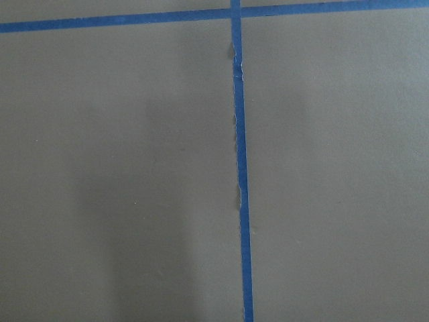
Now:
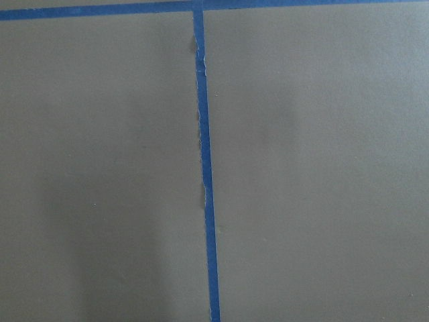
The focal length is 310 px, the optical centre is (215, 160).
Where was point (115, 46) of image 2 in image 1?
[157, 53]
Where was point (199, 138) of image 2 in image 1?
[235, 141]
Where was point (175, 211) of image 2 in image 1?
[211, 212]
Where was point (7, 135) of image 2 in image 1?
[54, 137]
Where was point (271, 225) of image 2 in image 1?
[305, 227]
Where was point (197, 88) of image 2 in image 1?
[234, 93]
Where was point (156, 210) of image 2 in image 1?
[193, 210]
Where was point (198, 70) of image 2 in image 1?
[235, 76]
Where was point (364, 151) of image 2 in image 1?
[400, 156]
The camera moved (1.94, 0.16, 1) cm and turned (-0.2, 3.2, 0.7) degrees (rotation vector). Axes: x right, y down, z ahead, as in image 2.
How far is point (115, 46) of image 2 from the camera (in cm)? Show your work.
In image 1: (157, 53)
Lens distortion: small
With the camera's turn undone = (157, 53) rotated by (0.2, -3.2, -0.7) degrees = (137, 51)
Shift in x = 137 - 115 = 22 px
Pixels from centre = 137 - 215 = -78 px
Depth = (focal length * move right - pixels from centre * move ahead) / shift = (310 * 1.94 - (-78) * 1) / 22 = (601.4 - (-78)) / 22 = 679.4 / 22 = 30.9 cm
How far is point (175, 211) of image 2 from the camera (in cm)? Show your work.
In image 1: (211, 212)
Lens distortion: small
With the camera's turn undone = (211, 212) rotated by (0.2, -3.2, -0.7) degrees = (194, 211)
Shift in x = 194 - 175 = 19 px
Pixels from centre = 194 - 215 = -21 px
Depth = (focal length * move right - pixels from centre * move ahead) / shift = (310 * 1.94 - (-21) * 1) / 19 = (601.4 - (-21)) / 19 = 622.4 / 19 = 32.8 cm
